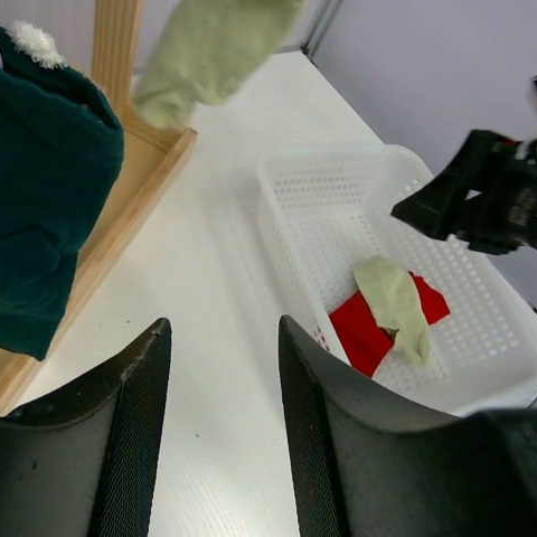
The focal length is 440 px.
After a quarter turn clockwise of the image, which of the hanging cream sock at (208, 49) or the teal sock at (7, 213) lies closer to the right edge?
the hanging cream sock
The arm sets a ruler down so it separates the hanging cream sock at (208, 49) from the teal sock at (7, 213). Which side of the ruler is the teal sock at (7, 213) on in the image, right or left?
left
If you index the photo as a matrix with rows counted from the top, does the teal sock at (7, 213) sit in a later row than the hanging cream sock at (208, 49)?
yes
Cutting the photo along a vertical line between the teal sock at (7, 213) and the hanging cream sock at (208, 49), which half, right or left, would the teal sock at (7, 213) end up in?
left
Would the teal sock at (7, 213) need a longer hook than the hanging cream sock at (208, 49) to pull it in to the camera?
no
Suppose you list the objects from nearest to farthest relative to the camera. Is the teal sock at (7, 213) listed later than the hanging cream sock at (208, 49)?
no
